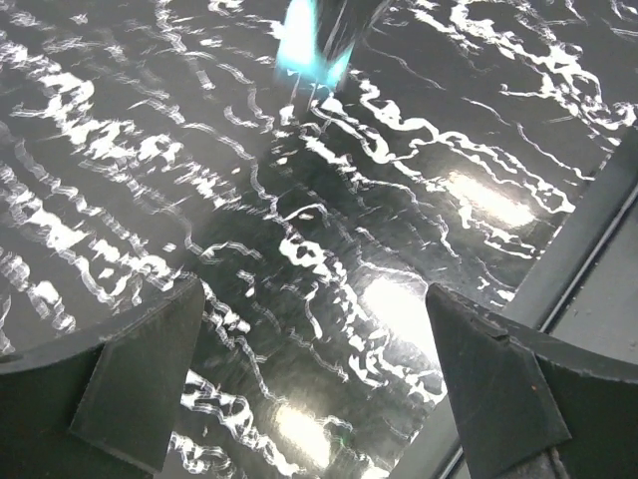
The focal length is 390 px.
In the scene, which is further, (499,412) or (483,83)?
(483,83)

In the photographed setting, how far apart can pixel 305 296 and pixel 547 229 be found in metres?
0.238

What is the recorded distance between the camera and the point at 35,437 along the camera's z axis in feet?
0.207

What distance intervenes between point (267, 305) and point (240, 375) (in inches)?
2.68

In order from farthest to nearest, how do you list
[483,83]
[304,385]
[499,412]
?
1. [483,83]
2. [304,385]
3. [499,412]

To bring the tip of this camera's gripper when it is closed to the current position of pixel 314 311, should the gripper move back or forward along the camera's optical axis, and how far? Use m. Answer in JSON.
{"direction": "forward", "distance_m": 0.215}

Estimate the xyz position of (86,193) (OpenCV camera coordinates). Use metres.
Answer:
(-0.248, -0.053, 0.409)

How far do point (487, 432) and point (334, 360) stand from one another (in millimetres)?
265

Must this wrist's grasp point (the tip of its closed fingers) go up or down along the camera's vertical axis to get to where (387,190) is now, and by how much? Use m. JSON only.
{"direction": "up", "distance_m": 0.072}

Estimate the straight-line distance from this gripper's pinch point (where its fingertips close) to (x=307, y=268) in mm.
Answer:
225

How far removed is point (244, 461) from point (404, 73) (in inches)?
16.14

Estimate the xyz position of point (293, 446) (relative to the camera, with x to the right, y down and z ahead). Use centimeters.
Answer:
(-2.4, 18.0, 34.1)

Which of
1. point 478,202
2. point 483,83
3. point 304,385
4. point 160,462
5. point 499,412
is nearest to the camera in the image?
point 499,412

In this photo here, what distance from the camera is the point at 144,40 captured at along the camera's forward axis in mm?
444

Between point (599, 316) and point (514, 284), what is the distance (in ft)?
0.250

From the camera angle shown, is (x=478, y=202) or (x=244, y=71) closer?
(x=478, y=202)

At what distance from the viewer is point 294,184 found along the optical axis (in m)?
0.393

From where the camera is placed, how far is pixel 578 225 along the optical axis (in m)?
0.365

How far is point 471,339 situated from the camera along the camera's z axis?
10.9cm

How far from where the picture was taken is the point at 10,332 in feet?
1.255

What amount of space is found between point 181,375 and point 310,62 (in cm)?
19.0

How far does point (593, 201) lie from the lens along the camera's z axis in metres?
0.368

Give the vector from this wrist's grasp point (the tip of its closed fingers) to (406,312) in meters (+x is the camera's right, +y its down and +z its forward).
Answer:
(0.081, 0.045, 0.209)

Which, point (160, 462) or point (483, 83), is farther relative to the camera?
point (483, 83)

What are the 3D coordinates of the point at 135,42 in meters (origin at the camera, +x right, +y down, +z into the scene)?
(-0.214, -0.232, 0.445)

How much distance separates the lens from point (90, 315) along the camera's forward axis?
0.380 m

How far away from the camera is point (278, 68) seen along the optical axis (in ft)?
1.386
